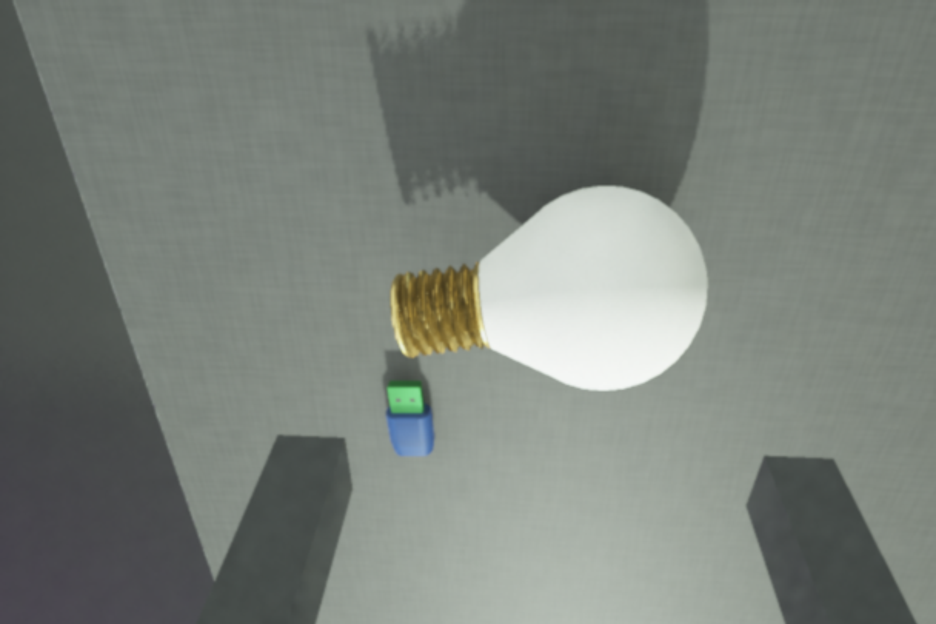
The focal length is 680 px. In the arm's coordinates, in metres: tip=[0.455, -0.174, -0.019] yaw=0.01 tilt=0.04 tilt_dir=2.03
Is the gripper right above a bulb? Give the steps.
Bulb: at (568, 293)
Going straight down, the gripper lands at: (548, 351)
Offset right in the picture: about 0.004 m
Offset up in the picture: about 0.018 m
Picture right, in the arm's axes = (cos(yaw), sin(yaw)) = (cos(0.01), sin(0.01)) = (1.000, 0.010)
Picture up, in the arm's axes = (-sin(yaw), cos(yaw)) = (-0.010, 1.000)
Move = offset right * picture right + offset up * picture up = 0.004 * (1.000, 0.010) + 0.018 * (-0.010, 1.000) = (0.004, 0.018) m
New position = tip + move = (0.455, -0.174) + (0.004, 0.018) = (0.459, -0.156) m
Length of the move = sqrt(0.004^2 + 0.018^2) = 0.018 m
Lined up (within 0.02 m)? 0.018 < 0.02, so yes
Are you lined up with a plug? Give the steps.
Plug: at (410, 419)
Going straight down, the gripper lands at: (548, 351)
Offset right in the picture: about -0.046 m
Offset up in the picture: about -0.061 m
Picture right, in the arm's axes = (cos(yaw), sin(yaw)) = (cos(0.01), sin(0.01)) = (1.000, 0.010)
Picture up, in the arm's axes = (-sin(yaw), cos(yaw)) = (-0.010, 1.000)
Move = offset right * picture right + offset up * picture up = -0.046 * (1.000, 0.010) + (-0.061) * (-0.010, 1.000) = (-0.045, -0.061) m
New position = tip + move = (0.455, -0.174) + (-0.045, -0.061) = (0.410, -0.235) m
Length of the move = sqrt((-0.045)^2 + (-0.061)^2) = 0.076 m
Lined up (within 0.02 m)? 0.076 >= 0.02, so no
